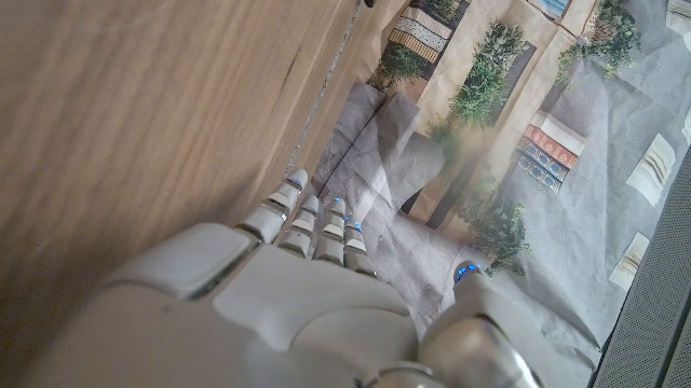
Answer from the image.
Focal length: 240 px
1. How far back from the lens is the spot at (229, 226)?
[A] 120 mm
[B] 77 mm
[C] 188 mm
[C] 188 mm
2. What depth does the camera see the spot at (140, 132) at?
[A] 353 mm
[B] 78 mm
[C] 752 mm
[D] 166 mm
[B] 78 mm
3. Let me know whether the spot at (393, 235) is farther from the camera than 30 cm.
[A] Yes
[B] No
[A] Yes
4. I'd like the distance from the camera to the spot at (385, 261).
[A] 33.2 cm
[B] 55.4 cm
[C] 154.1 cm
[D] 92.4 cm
[B] 55.4 cm
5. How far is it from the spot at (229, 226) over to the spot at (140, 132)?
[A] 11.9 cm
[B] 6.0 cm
[A] 11.9 cm
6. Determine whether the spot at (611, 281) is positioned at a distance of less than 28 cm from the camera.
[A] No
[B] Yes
[A] No
